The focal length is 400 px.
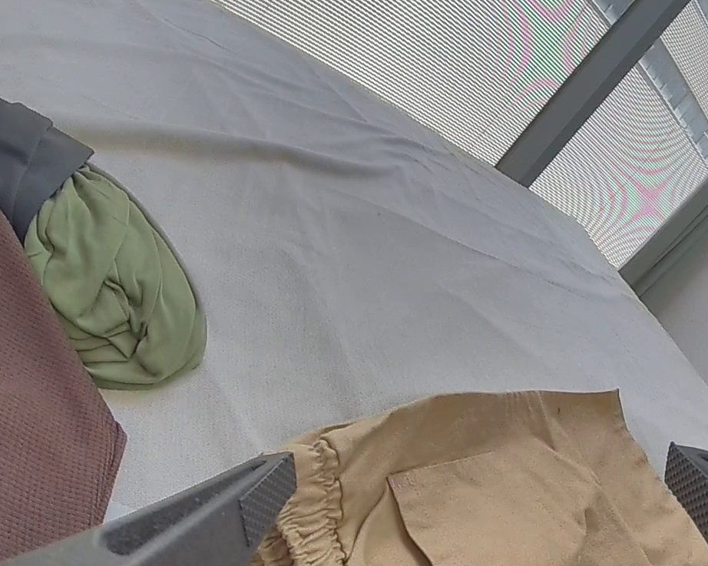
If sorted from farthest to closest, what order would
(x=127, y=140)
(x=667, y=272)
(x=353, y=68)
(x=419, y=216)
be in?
(x=667, y=272) > (x=353, y=68) > (x=419, y=216) > (x=127, y=140)

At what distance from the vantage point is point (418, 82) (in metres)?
1.19

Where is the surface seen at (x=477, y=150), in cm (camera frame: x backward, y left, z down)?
(-141.3, -45.2, -50.6)

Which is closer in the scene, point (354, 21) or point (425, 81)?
point (354, 21)

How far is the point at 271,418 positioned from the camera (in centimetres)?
25.1

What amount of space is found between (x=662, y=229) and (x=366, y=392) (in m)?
2.01

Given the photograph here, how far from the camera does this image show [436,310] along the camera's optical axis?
0.43 m

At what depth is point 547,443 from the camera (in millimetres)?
334

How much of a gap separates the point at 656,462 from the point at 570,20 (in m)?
1.39

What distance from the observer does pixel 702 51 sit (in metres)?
1.05

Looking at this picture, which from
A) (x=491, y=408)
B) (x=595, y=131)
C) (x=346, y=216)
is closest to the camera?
(x=491, y=408)

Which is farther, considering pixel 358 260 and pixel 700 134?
pixel 700 134

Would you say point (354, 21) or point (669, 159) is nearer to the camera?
point (354, 21)

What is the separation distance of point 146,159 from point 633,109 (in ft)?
5.42

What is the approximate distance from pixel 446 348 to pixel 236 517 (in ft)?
1.09

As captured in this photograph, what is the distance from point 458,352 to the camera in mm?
393

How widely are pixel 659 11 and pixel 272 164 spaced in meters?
1.46

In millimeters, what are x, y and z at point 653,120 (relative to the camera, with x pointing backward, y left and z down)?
(-1260, -1217, -692)

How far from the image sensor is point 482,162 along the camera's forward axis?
3.972ft

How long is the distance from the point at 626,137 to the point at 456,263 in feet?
4.45

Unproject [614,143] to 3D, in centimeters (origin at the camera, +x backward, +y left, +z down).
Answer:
(-132.9, -104.0, -57.7)

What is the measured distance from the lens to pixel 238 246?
1.118 feet

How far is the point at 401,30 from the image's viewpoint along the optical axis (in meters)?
1.06
